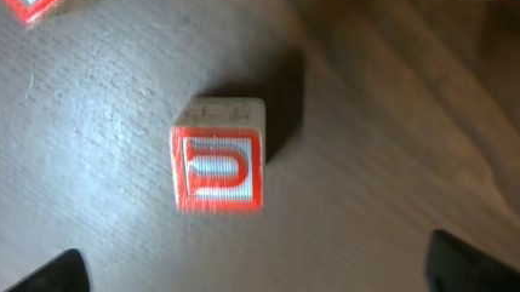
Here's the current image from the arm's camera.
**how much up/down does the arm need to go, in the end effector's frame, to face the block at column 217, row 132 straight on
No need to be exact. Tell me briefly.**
2 cm up relative to the gripper axis.

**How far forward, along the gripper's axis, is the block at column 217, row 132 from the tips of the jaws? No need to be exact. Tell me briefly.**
Estimated 4 cm.

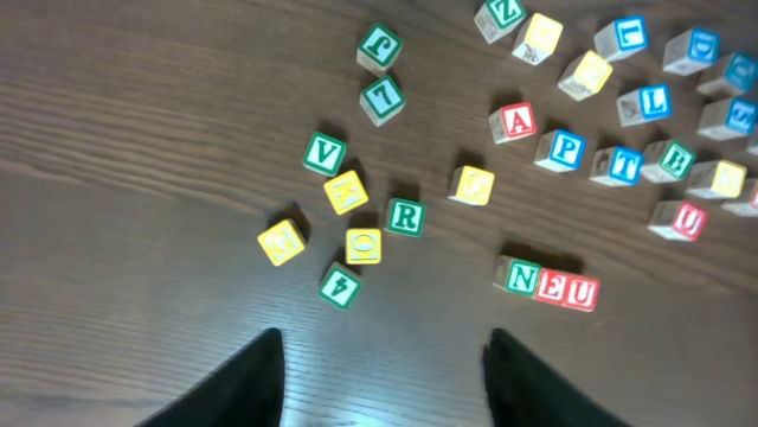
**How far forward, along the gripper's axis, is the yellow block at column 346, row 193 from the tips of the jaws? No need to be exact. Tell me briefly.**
Estimated 24 cm.

